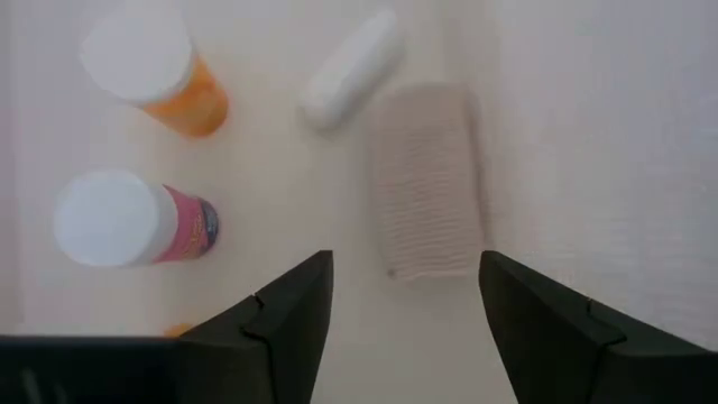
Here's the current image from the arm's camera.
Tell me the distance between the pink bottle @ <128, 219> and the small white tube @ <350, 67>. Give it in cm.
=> Straight line: 14.1cm.
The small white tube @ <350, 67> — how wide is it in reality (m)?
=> Approximately 0.031m.
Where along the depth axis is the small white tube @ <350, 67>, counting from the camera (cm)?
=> The small white tube @ <350, 67> sits about 21.4cm away.
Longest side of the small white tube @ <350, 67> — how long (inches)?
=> It measures roughly 3.2in.
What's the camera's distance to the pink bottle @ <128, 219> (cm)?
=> Looks like 14.4cm.
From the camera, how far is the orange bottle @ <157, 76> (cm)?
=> Somewhere near 15.9cm.
